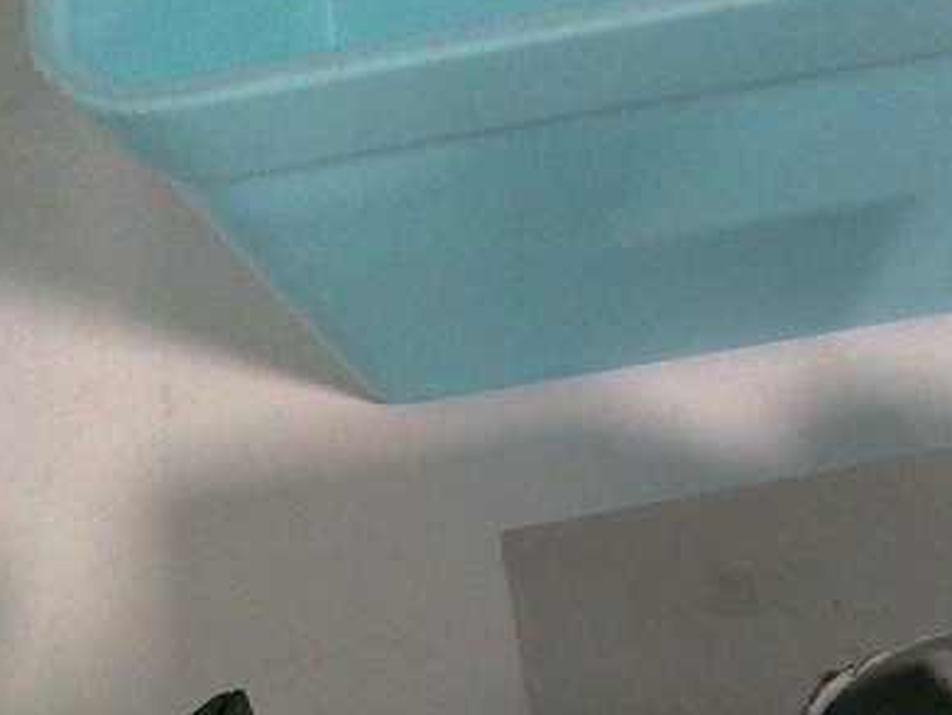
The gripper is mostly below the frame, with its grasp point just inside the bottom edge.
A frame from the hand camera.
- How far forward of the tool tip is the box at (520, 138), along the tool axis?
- 1.5 inches.
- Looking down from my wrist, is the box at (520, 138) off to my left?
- Yes.
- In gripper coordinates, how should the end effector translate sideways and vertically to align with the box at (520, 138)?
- 0.4 inches to the left and 1.9 inches up.
